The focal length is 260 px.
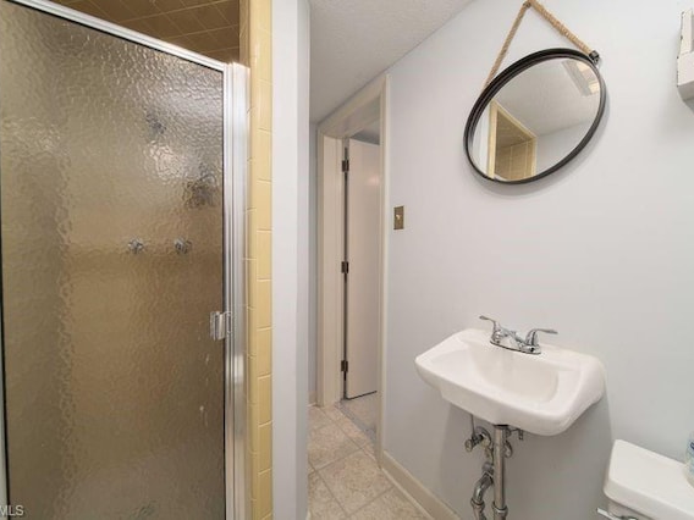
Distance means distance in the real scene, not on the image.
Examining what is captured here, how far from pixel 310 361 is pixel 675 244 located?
1.94m

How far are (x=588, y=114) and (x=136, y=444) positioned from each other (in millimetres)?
1691

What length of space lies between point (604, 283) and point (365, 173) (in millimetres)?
1611

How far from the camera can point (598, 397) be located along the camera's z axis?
27.3 inches

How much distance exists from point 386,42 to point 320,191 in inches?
37.6

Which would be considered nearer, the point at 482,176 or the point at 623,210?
the point at 623,210

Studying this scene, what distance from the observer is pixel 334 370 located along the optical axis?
1.99 meters

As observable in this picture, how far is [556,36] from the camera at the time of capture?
0.80 metres

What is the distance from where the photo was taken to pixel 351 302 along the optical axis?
2.02m

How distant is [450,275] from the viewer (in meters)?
1.09

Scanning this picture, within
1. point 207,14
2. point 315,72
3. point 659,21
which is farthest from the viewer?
point 315,72

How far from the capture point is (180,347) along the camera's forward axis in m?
0.86

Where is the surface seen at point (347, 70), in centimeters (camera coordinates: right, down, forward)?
(0, -100, 135)

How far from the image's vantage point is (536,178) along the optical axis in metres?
0.82

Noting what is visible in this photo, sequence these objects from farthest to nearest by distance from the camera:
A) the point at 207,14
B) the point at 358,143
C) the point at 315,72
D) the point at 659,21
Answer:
the point at 358,143
the point at 315,72
the point at 207,14
the point at 659,21

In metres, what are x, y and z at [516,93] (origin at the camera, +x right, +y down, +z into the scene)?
(0.58, -0.58, 0.89)

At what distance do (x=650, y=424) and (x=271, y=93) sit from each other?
141 centimetres

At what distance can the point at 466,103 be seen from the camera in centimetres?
102

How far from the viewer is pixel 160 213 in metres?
0.83

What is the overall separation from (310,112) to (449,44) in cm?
101

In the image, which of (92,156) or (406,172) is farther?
(406,172)

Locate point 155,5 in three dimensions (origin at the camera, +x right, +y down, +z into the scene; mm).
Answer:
(-770, -1023, 1021)

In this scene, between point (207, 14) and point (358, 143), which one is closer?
point (207, 14)
